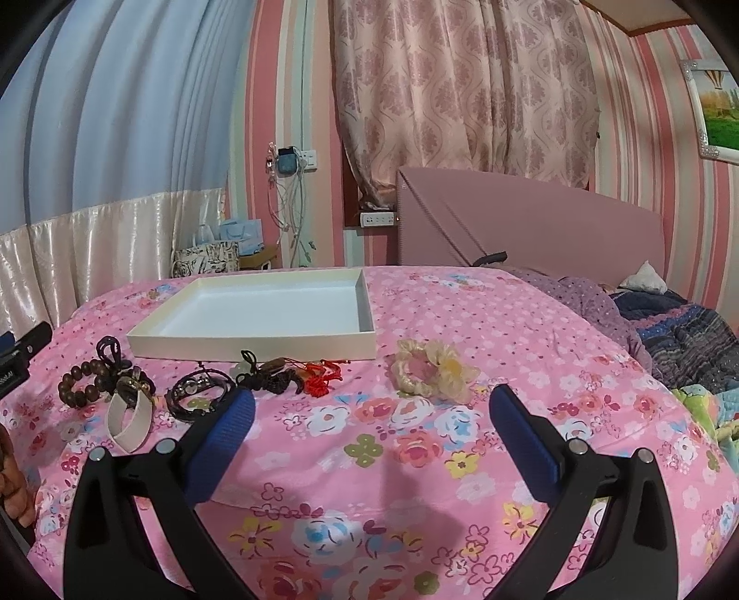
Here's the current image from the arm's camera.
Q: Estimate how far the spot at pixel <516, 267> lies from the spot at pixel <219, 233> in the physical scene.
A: roughly 52.8 inches
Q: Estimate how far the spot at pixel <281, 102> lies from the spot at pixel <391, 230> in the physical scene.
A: roughly 30.9 inches
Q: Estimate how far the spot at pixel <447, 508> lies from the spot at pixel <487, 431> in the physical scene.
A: roughly 3.1 inches
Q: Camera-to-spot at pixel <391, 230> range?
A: roughly 48.3 inches
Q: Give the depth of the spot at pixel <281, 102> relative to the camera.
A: roughly 38.7 inches
